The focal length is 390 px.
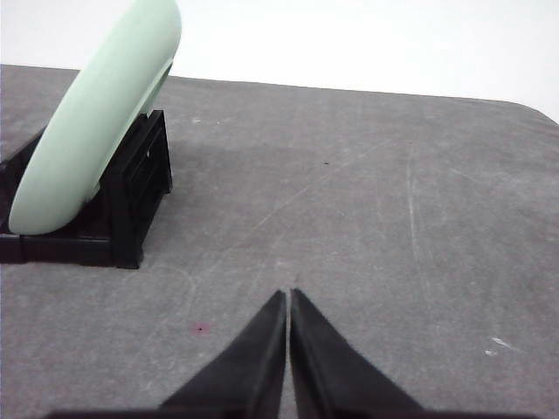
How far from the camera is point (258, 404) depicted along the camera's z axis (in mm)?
67

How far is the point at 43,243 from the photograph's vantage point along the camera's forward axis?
27.9 centimetres

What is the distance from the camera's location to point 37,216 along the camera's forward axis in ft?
0.756

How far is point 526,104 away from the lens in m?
0.678

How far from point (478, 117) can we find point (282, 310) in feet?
2.001

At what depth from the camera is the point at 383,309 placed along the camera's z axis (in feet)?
0.897

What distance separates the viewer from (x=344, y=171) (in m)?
0.437

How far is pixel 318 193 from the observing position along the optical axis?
0.394 m

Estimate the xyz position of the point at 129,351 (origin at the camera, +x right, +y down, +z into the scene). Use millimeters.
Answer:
(-93, 84, 234)

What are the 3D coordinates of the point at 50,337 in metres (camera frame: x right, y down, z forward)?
(-0.142, 0.077, 0.238)

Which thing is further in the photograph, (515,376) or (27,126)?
(27,126)

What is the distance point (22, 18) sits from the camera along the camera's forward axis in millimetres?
639

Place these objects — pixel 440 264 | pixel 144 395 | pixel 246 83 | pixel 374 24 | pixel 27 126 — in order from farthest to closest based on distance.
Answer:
1. pixel 246 83
2. pixel 374 24
3. pixel 27 126
4. pixel 440 264
5. pixel 144 395

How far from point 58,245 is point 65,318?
2.25 inches

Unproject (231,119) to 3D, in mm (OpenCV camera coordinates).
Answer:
(-76, -122, 540)

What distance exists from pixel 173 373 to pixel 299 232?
0.510 ft

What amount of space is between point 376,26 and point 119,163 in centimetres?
51.7

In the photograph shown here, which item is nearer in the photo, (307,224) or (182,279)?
(182,279)

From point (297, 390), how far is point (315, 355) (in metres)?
0.022

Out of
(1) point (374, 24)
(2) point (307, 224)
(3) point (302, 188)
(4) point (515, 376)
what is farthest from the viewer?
(1) point (374, 24)

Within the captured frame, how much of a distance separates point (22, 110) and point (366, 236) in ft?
1.551

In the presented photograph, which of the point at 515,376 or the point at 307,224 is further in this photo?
the point at 307,224

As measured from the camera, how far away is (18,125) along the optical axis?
1.570 feet
